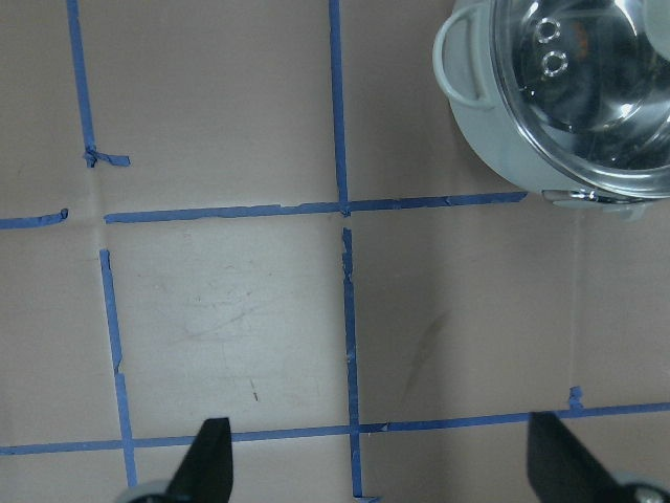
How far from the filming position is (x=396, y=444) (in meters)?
0.524

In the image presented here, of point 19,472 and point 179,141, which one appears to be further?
point 19,472

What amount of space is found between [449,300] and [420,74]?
0.225 metres

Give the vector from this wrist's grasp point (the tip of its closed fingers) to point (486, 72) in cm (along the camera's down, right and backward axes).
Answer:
(-18.6, 9.3, -18.6)

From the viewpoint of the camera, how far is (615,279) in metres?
0.503

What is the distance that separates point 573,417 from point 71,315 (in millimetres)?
539

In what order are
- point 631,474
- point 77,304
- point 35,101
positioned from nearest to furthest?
point 35,101 → point 77,304 → point 631,474

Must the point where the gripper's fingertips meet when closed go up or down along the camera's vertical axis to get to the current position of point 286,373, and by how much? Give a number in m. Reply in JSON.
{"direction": "down", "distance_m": 0.070}

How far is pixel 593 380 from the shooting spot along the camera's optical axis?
52.1 cm

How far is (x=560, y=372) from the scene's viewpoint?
20.39 inches

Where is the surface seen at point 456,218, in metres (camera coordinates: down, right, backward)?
(-0.032, 0.118, -0.486)

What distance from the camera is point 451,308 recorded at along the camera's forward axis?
50.1 centimetres

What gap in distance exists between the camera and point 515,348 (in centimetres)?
51.1

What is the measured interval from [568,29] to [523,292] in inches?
9.80

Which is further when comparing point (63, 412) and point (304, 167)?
point (63, 412)

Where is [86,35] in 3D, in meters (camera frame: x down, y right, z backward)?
(-0.198, -0.233, -0.444)

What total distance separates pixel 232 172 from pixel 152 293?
14.7 centimetres

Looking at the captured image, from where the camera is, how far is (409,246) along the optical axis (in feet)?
1.605

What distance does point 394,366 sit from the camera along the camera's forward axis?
50.9cm

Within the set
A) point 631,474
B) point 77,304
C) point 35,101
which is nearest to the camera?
point 35,101

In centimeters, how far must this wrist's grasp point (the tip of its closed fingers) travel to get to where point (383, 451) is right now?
39.9

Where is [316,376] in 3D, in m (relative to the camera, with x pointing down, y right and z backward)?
(0.132, -0.024, -0.508)

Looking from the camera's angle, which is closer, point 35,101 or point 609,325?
point 35,101

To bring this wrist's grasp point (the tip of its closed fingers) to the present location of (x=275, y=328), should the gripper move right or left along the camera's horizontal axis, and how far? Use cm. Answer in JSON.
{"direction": "left", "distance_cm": 7.7}

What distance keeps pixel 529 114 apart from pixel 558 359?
11.48 inches

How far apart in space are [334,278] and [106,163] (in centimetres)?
24.7

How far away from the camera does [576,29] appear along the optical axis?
0.414m
